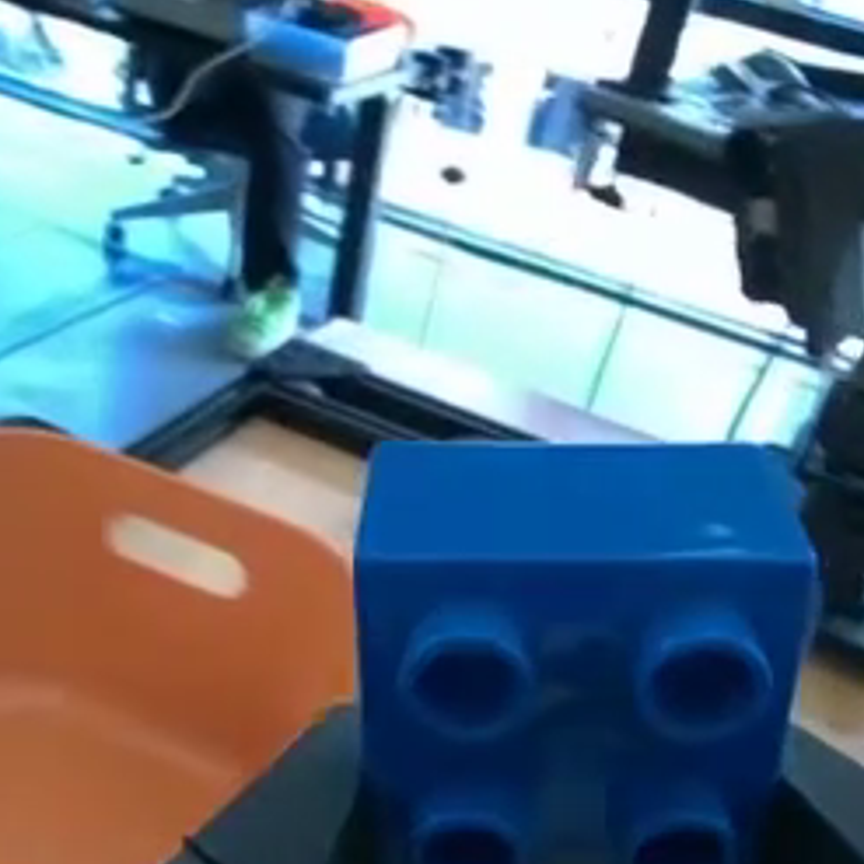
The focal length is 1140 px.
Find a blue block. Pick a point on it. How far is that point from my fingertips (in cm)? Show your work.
Where the fingertips would meet: pixel (553, 775), depth: about 11.0 cm
Blue block: pixel (578, 795), depth: about 8.8 cm
Ahead = object depth - fingertip depth = 8.8 - 11.0 = -2.2 cm
Right of the fingertips: about 0.0 cm
Down from the fingertips: about -0.2 cm
Total distance = sqrt(ahead^2 + right^2 + down^2) = sqrt((-2.2)^2 + 0.0^2 + (-0.2)^2) = 2.2 cm
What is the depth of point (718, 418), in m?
2.807
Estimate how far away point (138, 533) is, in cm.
45.8
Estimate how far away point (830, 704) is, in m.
0.621
